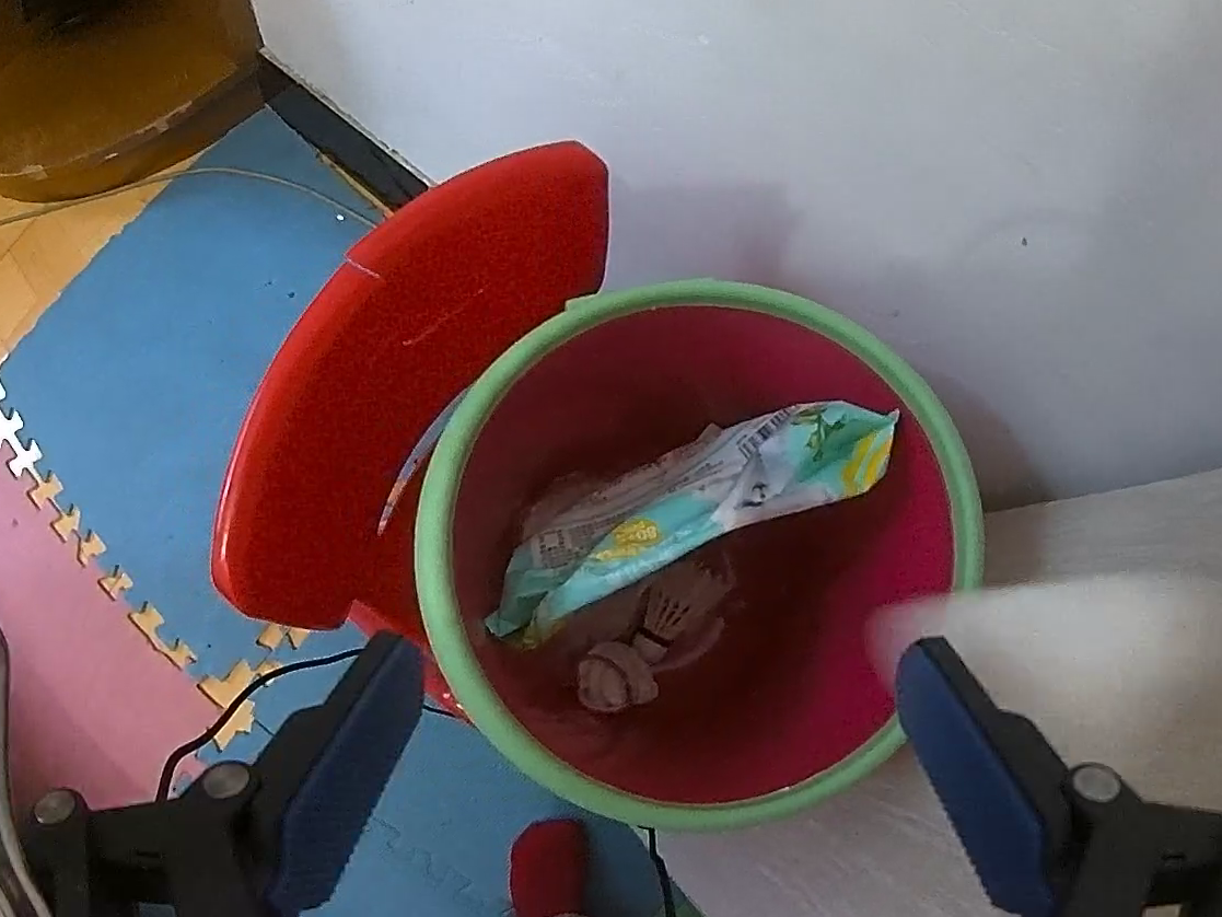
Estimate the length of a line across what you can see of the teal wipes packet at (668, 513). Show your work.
True span ≈ 19.9 cm
Opposite edges: (502, 590), (891, 411)
Span in the image = √((891 − 502)² + (590 − 411)²) = 428 px
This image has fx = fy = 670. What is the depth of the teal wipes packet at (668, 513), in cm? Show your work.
Depth = focal length × true span / span in the image = 670 × 19.9 / 428 = 31.2 cm
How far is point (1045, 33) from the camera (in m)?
0.199
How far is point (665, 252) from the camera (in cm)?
49.8
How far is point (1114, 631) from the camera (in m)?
0.276
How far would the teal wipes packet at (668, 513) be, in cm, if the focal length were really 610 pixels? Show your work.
Depth = focal length × true span / span in the image = 610 × 19.9 / 428 = 28.4 cm
